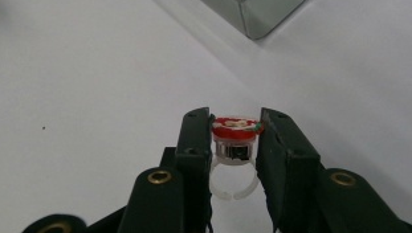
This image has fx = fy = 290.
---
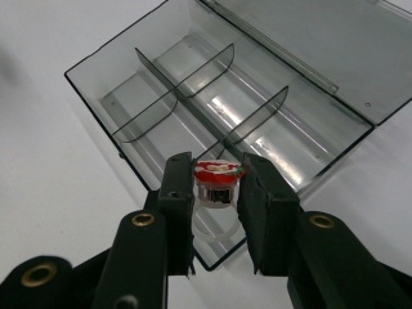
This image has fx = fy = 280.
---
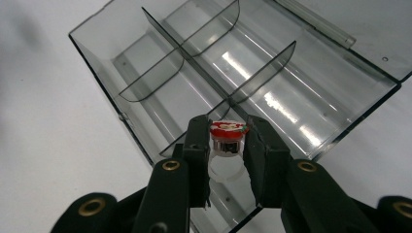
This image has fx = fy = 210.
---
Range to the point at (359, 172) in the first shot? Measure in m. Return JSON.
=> {"answer_m": 0.141}
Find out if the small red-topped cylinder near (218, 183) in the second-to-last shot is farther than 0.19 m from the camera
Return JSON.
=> {"answer": false}
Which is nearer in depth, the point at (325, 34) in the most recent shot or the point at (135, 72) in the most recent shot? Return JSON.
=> {"answer": "point at (325, 34) in the most recent shot"}
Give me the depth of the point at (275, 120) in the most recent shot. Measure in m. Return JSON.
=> {"answer_m": 0.151}
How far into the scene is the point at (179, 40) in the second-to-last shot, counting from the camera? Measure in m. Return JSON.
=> {"answer_m": 0.261}
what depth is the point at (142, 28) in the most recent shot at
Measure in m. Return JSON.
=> {"answer_m": 0.198}
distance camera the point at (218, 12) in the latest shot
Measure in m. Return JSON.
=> {"answer_m": 0.191}
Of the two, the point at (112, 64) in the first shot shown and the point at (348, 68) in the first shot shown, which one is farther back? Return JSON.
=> {"answer": "point at (112, 64) in the first shot shown"}
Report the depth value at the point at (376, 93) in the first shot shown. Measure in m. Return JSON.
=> {"answer_m": 0.151}
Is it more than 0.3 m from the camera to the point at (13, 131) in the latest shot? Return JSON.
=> {"answer": false}
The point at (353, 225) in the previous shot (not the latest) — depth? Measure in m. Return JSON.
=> {"answer_m": 0.183}
